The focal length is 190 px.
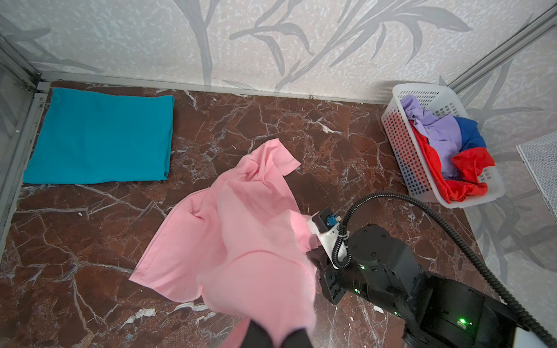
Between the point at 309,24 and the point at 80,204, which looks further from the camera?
the point at 309,24

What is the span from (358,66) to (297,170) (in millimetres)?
342

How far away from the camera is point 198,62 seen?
1.610 feet

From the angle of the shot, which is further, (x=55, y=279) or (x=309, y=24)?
(x=309, y=24)

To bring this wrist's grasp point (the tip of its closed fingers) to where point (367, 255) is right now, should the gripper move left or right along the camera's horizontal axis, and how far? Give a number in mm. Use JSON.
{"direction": "right", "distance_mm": 115}

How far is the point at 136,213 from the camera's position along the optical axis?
39.7cm

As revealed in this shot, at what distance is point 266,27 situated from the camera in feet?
1.435

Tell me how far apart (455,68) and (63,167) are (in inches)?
41.41

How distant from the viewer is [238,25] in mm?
426

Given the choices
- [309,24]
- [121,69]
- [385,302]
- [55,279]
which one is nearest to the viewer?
[385,302]

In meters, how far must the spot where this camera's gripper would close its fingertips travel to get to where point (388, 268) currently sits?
0.191

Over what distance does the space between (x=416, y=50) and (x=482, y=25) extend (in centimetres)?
14.4

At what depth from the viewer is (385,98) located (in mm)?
706

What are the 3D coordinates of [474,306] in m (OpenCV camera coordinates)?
(0.211, 0.133, 0.208)

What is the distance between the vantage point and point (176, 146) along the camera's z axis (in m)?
0.461

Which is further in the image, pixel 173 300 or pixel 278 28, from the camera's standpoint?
pixel 278 28

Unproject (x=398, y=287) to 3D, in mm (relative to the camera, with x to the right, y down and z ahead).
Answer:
(147, 129, 236)

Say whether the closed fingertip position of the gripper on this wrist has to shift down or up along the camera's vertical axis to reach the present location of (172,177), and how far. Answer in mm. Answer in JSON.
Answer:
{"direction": "up", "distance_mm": 42}

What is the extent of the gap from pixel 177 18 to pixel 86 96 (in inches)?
9.93

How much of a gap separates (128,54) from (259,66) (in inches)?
12.13

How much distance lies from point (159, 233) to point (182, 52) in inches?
15.28

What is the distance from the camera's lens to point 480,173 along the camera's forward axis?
535 millimetres

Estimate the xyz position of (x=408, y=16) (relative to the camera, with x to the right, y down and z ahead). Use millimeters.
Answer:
(305, -342, 453)

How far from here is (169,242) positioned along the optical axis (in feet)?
1.252

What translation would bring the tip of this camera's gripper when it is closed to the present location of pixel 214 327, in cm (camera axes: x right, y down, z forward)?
(-11.8, 22.2, 27.3)

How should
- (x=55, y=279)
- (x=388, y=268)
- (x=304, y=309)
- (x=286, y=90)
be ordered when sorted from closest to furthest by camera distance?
1. (x=304, y=309)
2. (x=388, y=268)
3. (x=55, y=279)
4. (x=286, y=90)

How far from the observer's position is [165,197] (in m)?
0.420
